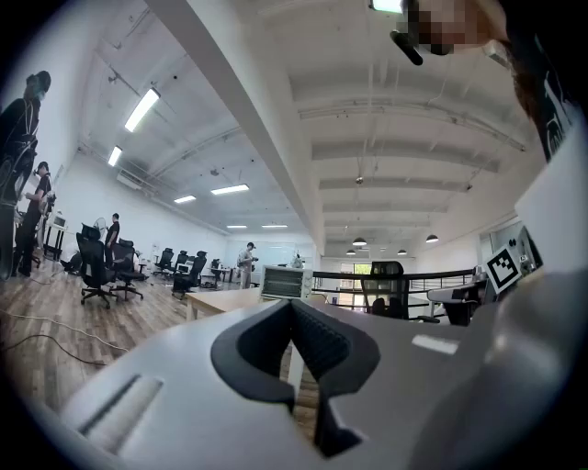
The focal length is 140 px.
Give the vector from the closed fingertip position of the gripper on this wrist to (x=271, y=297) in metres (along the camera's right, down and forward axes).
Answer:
(-0.181, 0.484, 0.974)

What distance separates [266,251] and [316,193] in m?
4.07

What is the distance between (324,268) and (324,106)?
694.7 cm

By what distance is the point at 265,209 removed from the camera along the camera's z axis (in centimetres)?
677.1

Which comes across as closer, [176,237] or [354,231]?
[176,237]

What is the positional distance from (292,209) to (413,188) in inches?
199.21

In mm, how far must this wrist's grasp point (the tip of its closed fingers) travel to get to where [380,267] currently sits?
1513

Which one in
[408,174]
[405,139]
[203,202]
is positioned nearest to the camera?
[405,139]

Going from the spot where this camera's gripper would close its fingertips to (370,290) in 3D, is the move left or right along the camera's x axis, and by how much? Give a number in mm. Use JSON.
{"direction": "right", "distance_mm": 776}

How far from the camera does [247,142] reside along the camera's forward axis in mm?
2889

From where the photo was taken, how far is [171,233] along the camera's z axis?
4.78 meters

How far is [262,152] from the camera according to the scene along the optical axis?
1.36m

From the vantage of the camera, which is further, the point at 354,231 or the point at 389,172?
the point at 354,231

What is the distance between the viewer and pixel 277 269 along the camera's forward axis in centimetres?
113.9

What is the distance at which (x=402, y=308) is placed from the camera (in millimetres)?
1051

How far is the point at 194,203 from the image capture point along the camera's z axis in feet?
18.04

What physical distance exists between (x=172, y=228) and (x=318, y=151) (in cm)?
626.5

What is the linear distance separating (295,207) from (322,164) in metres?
1.99

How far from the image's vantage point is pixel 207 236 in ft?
21.56

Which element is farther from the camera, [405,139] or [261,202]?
[261,202]

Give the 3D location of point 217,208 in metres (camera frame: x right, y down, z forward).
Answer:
(-3.942, -1.297, 6.719)

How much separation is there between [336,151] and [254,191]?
3.40 metres

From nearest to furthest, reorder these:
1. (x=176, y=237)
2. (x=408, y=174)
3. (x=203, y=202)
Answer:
(x=408, y=174)
(x=176, y=237)
(x=203, y=202)

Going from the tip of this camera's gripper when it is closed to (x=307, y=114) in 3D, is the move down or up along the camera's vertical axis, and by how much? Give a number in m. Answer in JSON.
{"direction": "up", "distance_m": 2.136}

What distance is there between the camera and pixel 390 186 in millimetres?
3891

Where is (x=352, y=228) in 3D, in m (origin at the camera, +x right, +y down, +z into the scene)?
(3.177, -0.283, 6.999)

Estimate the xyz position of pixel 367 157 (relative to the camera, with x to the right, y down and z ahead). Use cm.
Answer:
(191.7, -195.8, 305.1)
